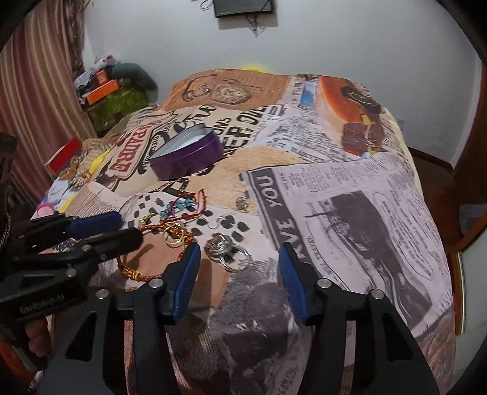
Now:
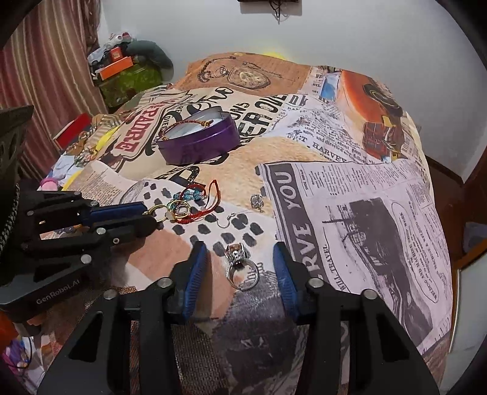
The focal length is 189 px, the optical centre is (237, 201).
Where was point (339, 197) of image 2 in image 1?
[320, 194]
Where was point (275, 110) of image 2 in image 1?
[256, 122]
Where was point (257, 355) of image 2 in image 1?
[253, 337]
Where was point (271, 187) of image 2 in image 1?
[254, 190]
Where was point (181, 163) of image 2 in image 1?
[171, 177]
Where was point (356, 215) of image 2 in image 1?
[338, 208]
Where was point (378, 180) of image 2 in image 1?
[358, 174]
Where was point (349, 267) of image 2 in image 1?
[335, 254]
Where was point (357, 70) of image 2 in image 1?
[335, 75]
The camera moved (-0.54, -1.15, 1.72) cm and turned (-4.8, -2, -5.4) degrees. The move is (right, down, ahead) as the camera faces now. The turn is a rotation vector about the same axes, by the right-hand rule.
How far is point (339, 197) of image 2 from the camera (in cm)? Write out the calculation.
Match in image 1: (320, 194)
Lens distortion: too large to triangulate
Depth by eye ≈ 17.3 cm
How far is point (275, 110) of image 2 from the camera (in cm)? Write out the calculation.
Match in image 1: (256, 122)
Lens distortion: too large to triangulate
Depth by eye ≈ 29.4 cm
